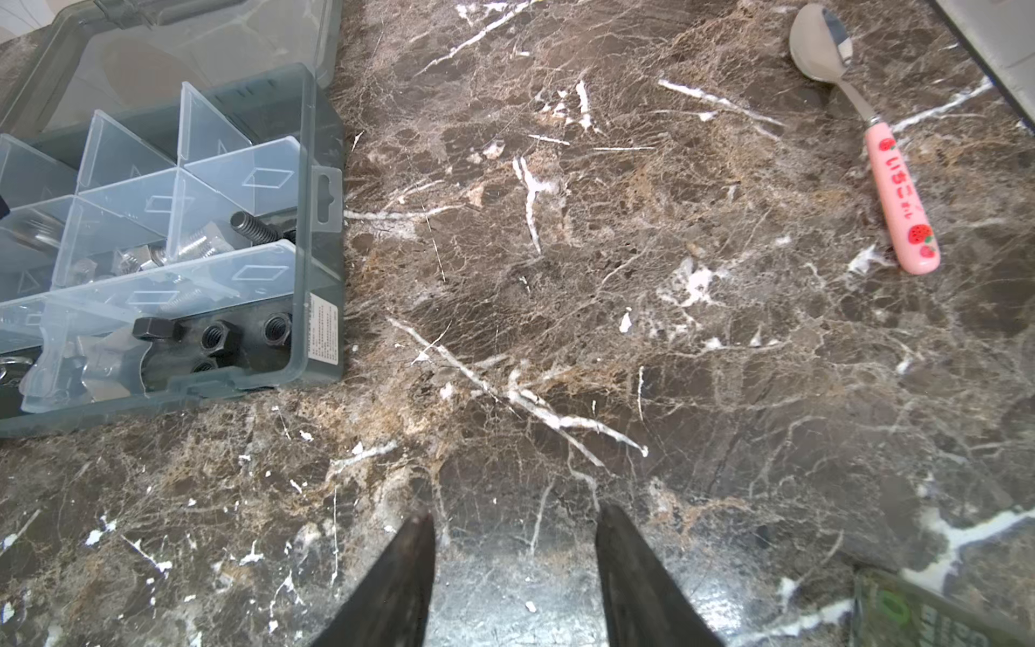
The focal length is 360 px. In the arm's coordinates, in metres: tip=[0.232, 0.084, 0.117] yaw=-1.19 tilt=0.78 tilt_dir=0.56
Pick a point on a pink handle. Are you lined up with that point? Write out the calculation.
Pink handle: pixel (911, 230)
Going straight down, the gripper lands at: (549, 481)
Error right in the image ~ 0.197 m
Error up in the image ~ 0.119 m
Image right, in the arm's axes = (cos(yaw), sin(yaw)) = (cos(-1.19), sin(-1.19)) = (0.372, -0.928)
Image up, in the arm's axes = (-sin(yaw), cos(yaw)) = (0.928, 0.372)
Move = error right * image right + error up * image up = 0.197 * (0.372, -0.928) + 0.119 * (0.928, 0.372) = (0.184, -0.139) m
Target = tip + move = (0.232, 0.084) + (0.184, -0.139) = (0.416, -0.055) m
Distance to move = sqrt(0.184**2 + (-0.139)**2) = 0.231 m
Lined up (within 0.02 m)? 0.231 >= 0.02, so no
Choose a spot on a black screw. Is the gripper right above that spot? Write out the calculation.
Black screw: pixel (246, 223)
Going straight down, the gripper lands at: (549, 481)
Error right in the image ~ -0.181 m
Error up in the image ~ 0.142 m
Image right, in the arm's axes = (cos(yaw), sin(yaw)) = (cos(-1.19), sin(-1.19)) = (0.372, -0.928)
Image up, in the arm's axes = (-sin(yaw), cos(yaw)) = (0.928, 0.372)
Move = error right * image right + error up * image up = -0.181 * (0.372, -0.928) + 0.142 * (0.928, 0.372) = (0.064, 0.221) m
Target = tip + move = (0.232, 0.084) + (0.064, 0.221) = (0.296, 0.305) m
Distance to move = sqrt(0.064**2 + 0.221**2) = 0.230 m
Lined up (within 0.02 m)? 0.230 >= 0.02, so no
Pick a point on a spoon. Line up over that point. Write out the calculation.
Spoon: pixel (821, 43)
Going straight down, the gripper lands at: (549, 481)
Error right in the image ~ 0.185 m
Error up in the image ~ 0.250 m
Image right, in the arm's axes = (cos(yaw), sin(yaw)) = (cos(-1.19), sin(-1.19)) = (0.372, -0.928)
Image up, in the arm's axes = (-sin(yaw), cos(yaw)) = (0.928, 0.372)
Move = error right * image right + error up * image up = 0.185 * (0.372, -0.928) + 0.250 * (0.928, 0.372) = (0.301, -0.079) m
Target = tip + move = (0.232, 0.084) + (0.301, -0.079) = (0.533, 0.005) m
Distance to move = sqrt(0.301**2 + (-0.079)**2) = 0.311 m
Lined up before the move (within 0.02 m)? 0.311 >= 0.02, so no
